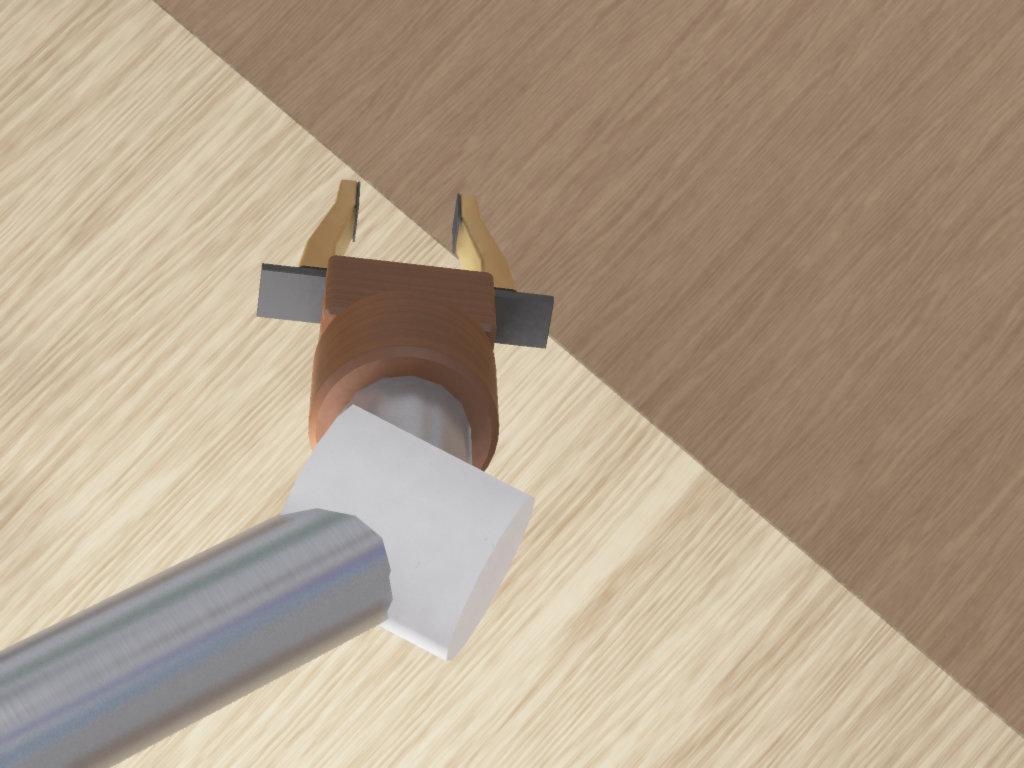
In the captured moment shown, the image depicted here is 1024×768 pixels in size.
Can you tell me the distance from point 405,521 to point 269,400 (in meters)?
0.54

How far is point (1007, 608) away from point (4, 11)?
104.6 centimetres

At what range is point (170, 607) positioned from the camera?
2.649ft

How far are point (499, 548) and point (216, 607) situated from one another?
0.11 meters

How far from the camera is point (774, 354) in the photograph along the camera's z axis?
2144 mm

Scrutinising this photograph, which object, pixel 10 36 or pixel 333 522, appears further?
pixel 10 36

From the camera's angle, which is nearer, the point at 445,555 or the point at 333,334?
the point at 445,555

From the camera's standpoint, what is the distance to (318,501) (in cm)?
84.8

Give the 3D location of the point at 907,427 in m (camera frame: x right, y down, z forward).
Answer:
(0.350, 0.038, 2.122)

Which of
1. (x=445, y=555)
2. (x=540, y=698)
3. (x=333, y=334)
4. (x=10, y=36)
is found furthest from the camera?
(x=10, y=36)

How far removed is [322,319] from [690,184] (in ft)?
4.07

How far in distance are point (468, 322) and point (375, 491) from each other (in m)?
0.13

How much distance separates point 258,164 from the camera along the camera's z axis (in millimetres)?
1423

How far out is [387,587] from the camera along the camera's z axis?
0.85 metres

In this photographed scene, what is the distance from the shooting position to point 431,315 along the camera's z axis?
0.95 metres

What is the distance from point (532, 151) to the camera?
2208 mm

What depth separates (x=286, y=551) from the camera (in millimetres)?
830

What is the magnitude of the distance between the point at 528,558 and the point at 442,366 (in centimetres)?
43.8

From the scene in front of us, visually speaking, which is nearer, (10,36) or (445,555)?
(445,555)

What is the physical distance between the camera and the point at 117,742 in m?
0.79

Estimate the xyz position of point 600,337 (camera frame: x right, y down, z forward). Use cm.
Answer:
(7.9, -4.2, 215.1)

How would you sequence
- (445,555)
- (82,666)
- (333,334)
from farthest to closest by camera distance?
(333,334) > (445,555) > (82,666)

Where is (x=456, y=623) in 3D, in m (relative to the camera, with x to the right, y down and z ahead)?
(-0.019, 0.084, 0.843)
